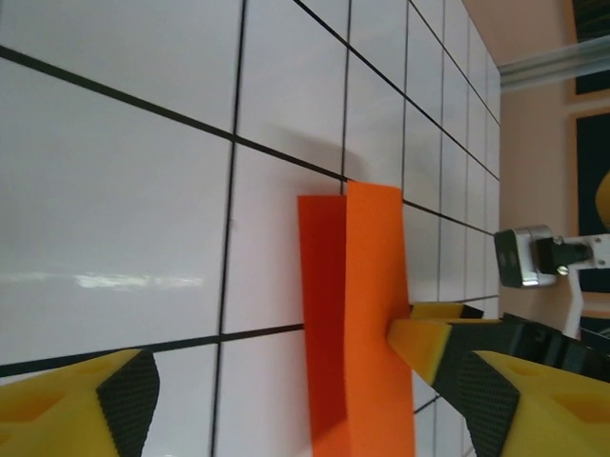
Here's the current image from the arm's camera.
Taken left-right from the claw, the sheet at (367, 314) is located 3 cm to the right.
Looking down the gripper's axis, the fingertips are behind the sheet at (367, 314) by 10 cm.
